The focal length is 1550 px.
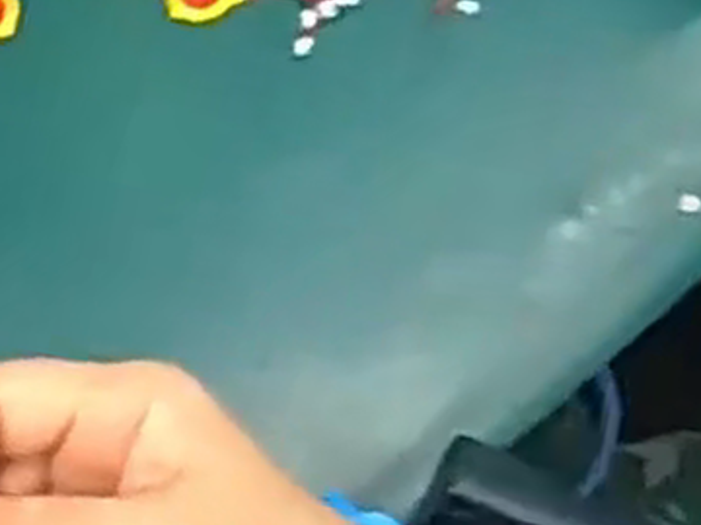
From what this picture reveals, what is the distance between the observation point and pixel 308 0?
504mm

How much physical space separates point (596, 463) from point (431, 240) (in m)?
0.230

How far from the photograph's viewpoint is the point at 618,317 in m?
0.472

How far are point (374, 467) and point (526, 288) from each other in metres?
0.071

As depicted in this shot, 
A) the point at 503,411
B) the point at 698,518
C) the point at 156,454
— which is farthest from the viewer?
the point at 698,518

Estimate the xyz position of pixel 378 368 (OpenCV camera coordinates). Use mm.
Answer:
(9, 33, 481)

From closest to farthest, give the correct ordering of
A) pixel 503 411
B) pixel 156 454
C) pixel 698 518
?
pixel 156 454 < pixel 503 411 < pixel 698 518

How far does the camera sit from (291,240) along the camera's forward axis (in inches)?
19.38

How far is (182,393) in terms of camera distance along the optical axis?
38.0 cm

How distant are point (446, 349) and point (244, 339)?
0.064 meters

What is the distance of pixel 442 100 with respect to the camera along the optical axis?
0.502 m

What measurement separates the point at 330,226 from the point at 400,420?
0.216 ft

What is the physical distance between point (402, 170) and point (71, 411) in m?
0.162

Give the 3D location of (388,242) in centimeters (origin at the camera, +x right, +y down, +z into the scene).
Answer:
(1.2, -0.6, 48.8)

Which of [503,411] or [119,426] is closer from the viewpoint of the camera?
[119,426]

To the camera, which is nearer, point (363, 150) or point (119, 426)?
point (119, 426)

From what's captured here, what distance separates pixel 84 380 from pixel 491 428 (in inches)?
5.52

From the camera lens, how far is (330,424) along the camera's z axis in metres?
0.477

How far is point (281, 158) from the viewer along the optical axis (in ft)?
1.625

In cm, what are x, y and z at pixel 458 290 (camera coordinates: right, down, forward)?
(3.3, 0.9, 48.1)

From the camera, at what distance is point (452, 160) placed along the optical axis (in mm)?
494

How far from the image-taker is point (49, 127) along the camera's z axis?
19.33 inches

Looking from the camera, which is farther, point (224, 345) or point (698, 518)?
point (698, 518)
